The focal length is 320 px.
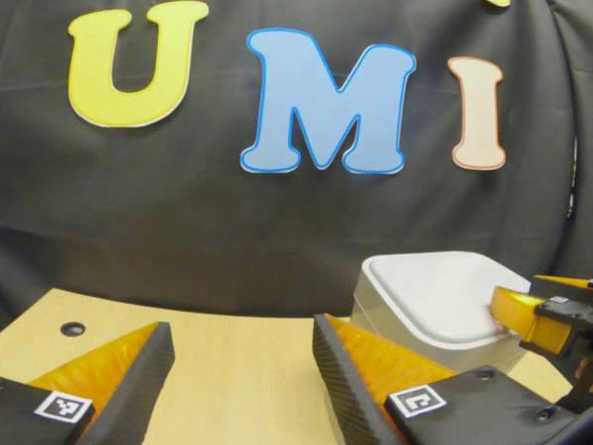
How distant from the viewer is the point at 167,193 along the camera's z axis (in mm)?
640

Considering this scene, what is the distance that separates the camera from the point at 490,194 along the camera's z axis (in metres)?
0.773

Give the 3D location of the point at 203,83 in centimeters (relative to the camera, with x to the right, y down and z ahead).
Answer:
(-19.0, -33.7, 59.2)

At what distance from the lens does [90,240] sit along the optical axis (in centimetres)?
63.9

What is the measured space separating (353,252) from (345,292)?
123mm

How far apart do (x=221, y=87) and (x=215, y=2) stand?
0.831ft

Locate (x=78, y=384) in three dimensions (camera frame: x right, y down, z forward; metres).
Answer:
(-0.072, 0.070, 0.079)

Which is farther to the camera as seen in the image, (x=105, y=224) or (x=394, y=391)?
(x=105, y=224)

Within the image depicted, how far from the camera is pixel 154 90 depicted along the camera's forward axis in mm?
571

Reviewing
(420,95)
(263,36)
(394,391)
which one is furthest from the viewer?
(420,95)

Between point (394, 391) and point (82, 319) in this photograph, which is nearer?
point (394, 391)

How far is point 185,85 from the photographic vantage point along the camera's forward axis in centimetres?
58.2

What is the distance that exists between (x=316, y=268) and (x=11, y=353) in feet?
2.367

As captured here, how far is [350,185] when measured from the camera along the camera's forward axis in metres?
0.700

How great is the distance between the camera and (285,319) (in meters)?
0.770

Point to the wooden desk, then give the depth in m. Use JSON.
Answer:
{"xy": [238, 415], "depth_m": 0.430}

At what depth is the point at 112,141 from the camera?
587mm

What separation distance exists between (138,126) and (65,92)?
22.8 centimetres
